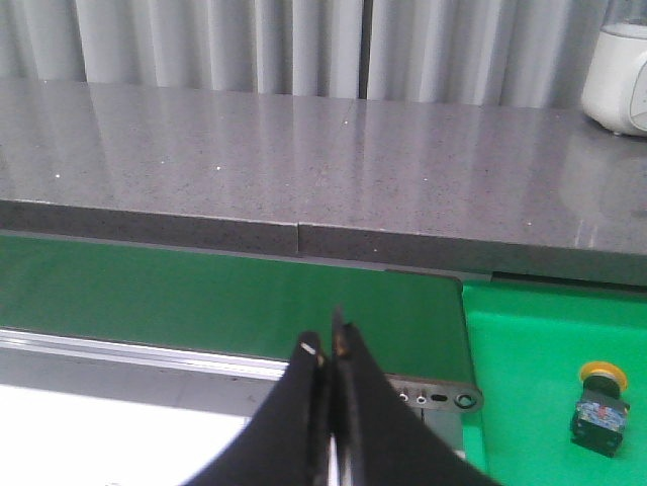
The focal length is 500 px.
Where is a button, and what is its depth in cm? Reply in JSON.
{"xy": [601, 406], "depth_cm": 42.2}
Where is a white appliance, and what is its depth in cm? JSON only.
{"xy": [619, 81], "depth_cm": 85.9}
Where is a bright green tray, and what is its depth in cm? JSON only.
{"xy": [527, 386], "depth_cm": 48.7}
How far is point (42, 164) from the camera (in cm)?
71.9
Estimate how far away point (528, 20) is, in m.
1.047
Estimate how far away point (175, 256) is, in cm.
54.5
